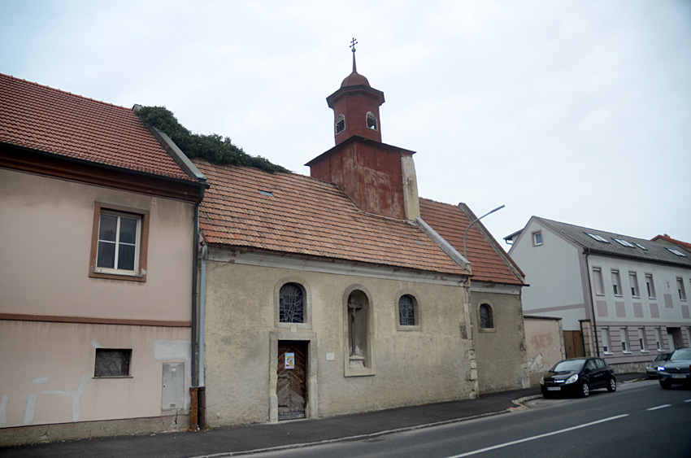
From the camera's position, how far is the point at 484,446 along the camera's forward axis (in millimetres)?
9578

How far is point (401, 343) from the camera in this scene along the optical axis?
17.4m

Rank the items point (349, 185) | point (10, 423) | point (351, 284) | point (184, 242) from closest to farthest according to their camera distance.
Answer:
point (10, 423) < point (184, 242) < point (351, 284) < point (349, 185)

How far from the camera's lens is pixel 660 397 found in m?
15.6

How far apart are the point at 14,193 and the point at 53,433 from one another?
4.88 metres

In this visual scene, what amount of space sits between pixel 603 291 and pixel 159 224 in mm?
26064

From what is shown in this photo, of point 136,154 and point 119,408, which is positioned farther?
point 136,154

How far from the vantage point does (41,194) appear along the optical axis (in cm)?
1132

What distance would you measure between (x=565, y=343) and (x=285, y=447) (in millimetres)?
20356

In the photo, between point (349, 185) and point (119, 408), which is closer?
point (119, 408)

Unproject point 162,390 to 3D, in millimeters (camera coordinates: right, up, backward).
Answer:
(-4127, -3624, -12016)

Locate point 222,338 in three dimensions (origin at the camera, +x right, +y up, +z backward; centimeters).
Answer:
(-305, -270, -1322)

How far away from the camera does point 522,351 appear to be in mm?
22172

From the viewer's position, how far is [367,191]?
21.2m

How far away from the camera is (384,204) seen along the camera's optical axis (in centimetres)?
2148

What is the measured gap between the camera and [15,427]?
1005cm

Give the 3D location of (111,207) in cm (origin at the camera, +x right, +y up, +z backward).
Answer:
(-533, 48, -1218)

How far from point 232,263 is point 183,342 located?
237cm

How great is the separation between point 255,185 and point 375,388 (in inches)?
297

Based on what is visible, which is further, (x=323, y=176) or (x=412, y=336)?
(x=323, y=176)

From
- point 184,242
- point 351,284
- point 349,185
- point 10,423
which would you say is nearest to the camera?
point 10,423

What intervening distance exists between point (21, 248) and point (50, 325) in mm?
1680

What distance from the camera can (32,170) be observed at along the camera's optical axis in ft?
36.9
